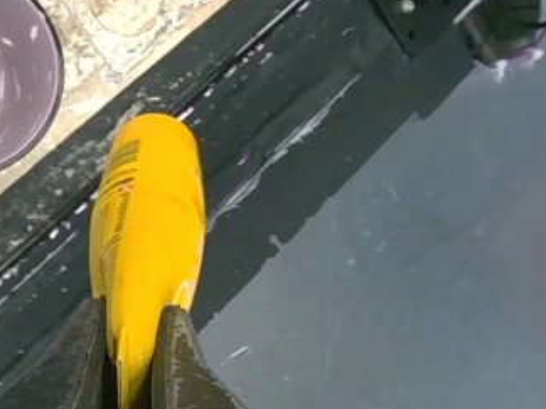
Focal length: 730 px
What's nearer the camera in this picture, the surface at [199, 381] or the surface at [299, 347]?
The surface at [199, 381]
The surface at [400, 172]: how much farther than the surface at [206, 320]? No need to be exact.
0.08 m
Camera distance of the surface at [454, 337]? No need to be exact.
0.57 m
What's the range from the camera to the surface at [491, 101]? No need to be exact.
0.57 m
